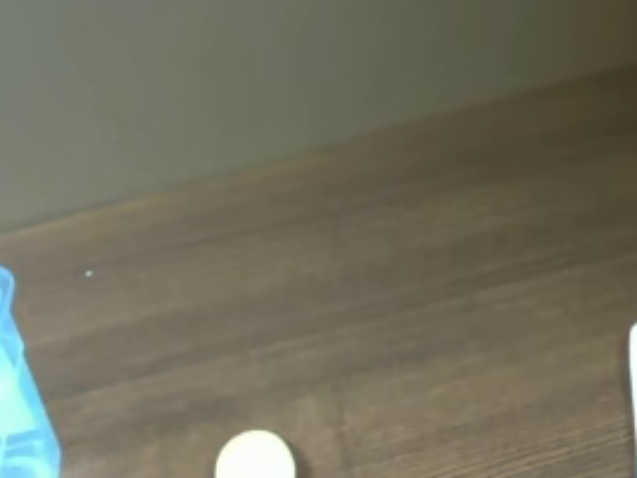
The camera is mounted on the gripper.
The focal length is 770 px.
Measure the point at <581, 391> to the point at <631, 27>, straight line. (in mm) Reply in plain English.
The distance of the point at <581, 391> from the point at <631, 27> is about 423 mm.
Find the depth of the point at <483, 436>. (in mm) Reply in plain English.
The z-distance from the camera to the point at <483, 436> is 343 mm.
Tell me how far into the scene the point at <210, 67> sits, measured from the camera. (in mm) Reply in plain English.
The point at <210, 67> appears at a camera distance of 585 mm.
